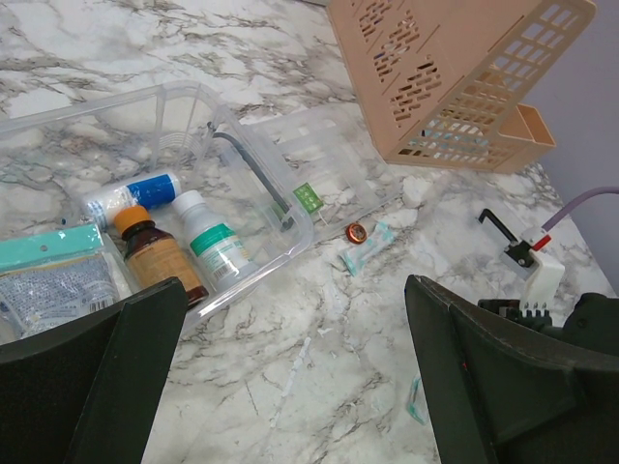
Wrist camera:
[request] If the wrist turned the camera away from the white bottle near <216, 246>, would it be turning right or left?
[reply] right
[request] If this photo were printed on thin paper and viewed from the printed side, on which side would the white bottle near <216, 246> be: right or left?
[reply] left
